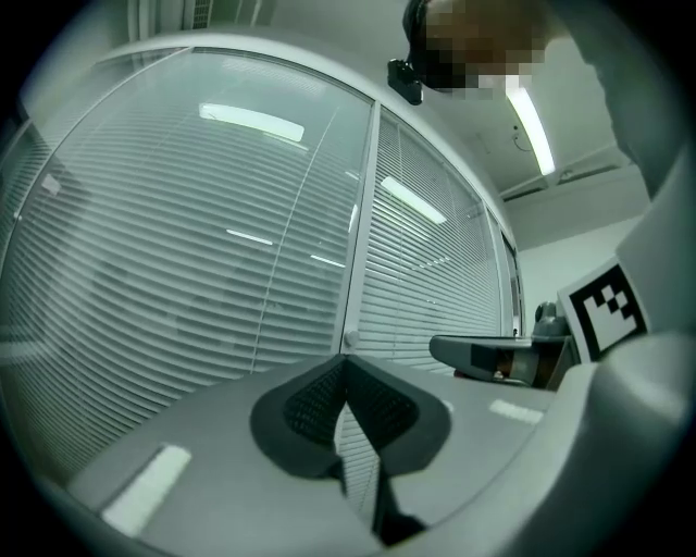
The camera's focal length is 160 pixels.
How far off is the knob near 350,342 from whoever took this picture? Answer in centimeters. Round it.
~32 cm
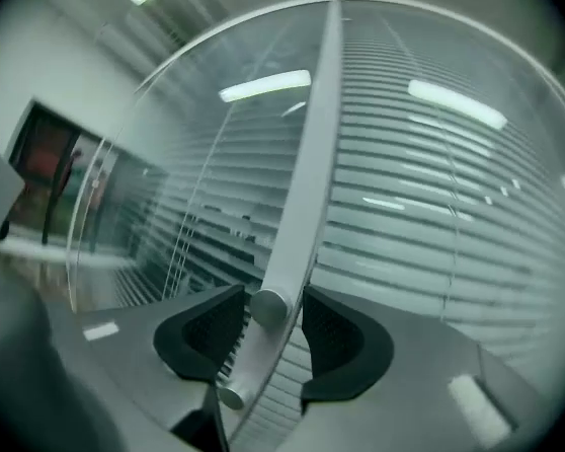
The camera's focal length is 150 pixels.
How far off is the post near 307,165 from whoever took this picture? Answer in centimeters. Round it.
~14 cm
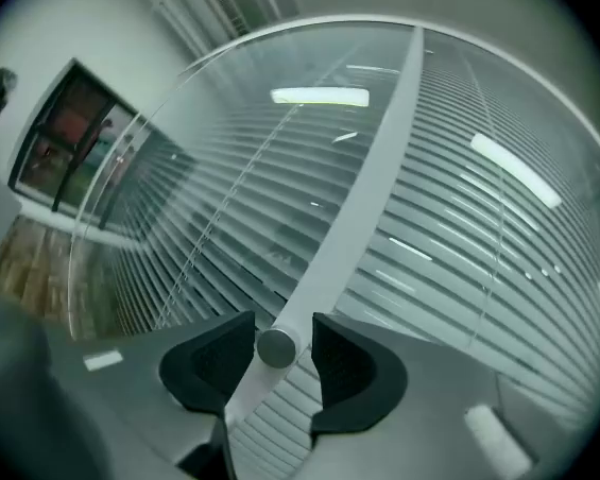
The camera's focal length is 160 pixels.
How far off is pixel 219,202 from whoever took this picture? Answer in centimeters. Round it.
~21 cm
